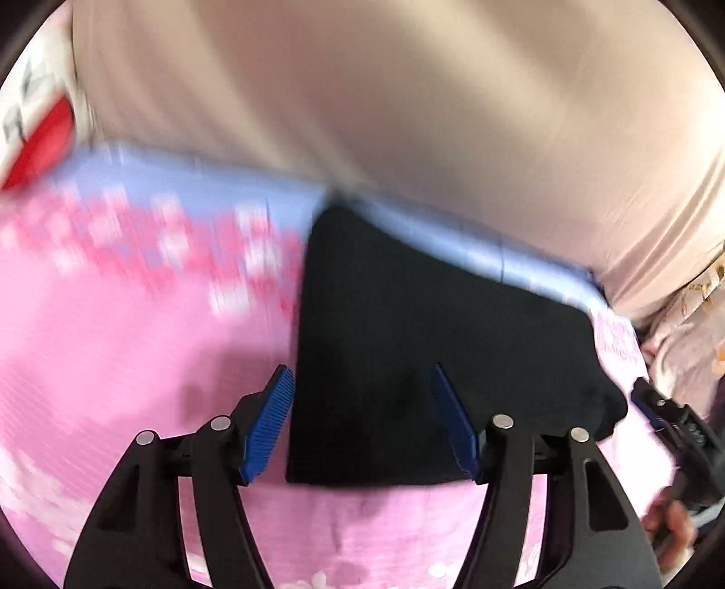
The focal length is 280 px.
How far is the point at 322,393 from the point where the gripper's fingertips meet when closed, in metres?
0.040

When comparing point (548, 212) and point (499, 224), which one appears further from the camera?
point (499, 224)

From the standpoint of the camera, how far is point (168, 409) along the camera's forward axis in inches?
5.05

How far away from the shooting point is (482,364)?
20.1 cm

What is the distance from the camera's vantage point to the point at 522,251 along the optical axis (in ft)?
1.210

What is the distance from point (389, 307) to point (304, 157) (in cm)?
20.4

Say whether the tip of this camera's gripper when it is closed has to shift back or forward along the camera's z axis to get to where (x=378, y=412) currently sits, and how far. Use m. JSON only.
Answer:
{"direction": "forward", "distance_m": 0.026}

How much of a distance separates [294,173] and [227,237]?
12.4 cm

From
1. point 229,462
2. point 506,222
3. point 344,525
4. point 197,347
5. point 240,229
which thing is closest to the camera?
point 229,462

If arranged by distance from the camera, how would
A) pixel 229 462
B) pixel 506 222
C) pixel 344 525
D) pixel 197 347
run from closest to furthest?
1. pixel 229 462
2. pixel 344 525
3. pixel 197 347
4. pixel 506 222

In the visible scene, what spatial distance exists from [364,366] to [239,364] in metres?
0.083

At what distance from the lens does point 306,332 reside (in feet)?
0.589

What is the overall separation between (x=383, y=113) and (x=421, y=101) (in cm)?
3.6

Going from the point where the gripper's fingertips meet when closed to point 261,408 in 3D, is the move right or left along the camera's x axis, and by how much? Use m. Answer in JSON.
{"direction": "left", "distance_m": 0.032}

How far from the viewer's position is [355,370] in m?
0.168

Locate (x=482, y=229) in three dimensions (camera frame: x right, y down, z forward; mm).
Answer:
(162, -91, 338)

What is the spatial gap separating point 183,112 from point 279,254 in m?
0.226

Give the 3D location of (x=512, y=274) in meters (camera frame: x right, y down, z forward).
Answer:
(0.206, -0.031, 0.336)

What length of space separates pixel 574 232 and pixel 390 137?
0.930ft

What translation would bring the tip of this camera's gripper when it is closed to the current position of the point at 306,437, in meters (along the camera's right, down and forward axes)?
(-0.030, 0.044, 0.009)

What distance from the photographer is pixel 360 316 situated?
7.45 inches

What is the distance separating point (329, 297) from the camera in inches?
7.63

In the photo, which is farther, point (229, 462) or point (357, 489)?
point (357, 489)

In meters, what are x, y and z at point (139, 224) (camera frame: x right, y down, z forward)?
(-0.232, -0.077, 0.214)

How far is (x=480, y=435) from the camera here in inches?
2.69

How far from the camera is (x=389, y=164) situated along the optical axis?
267 mm
